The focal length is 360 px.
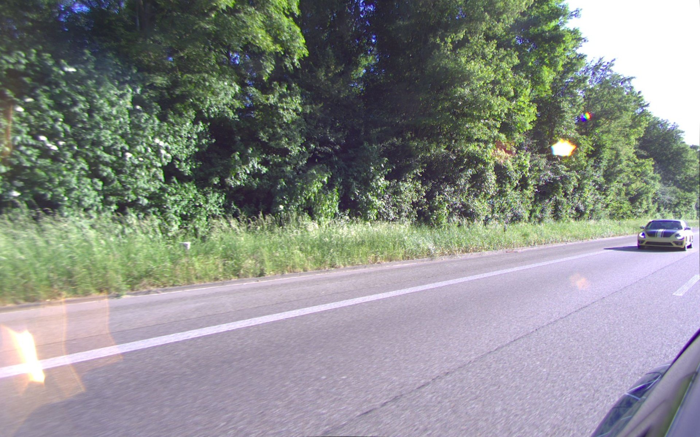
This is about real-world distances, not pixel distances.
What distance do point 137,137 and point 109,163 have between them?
887 mm

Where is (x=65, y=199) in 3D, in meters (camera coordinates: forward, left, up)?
(8.17, 6.31, 0.33)

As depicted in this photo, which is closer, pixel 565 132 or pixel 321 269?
pixel 321 269

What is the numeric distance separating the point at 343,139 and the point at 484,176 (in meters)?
11.8

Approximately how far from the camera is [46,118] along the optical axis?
318 inches

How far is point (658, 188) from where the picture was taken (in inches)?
2213

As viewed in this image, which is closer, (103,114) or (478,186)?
(103,114)

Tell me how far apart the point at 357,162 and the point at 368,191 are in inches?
48.6

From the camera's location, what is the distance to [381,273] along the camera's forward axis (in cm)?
941

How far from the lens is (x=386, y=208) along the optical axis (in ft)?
54.6

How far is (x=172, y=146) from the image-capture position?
10.2m

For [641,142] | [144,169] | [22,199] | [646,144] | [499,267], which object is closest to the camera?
[22,199]

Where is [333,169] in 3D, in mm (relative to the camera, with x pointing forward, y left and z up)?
(14311, 451, 1714)

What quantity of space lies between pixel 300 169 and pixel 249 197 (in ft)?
7.23

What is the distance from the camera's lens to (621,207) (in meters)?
41.9

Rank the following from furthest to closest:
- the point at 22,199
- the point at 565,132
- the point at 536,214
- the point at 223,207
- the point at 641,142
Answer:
the point at 641,142 > the point at 565,132 > the point at 536,214 > the point at 223,207 > the point at 22,199

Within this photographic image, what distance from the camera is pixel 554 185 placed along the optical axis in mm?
30391

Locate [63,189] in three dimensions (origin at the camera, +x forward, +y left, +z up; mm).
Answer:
(8305, 6463, 558)

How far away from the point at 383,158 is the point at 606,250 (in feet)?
35.1

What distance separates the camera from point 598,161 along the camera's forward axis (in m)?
38.1

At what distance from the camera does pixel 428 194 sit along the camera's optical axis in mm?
19994

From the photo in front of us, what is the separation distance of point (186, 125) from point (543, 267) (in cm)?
1113

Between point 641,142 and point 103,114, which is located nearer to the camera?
point 103,114
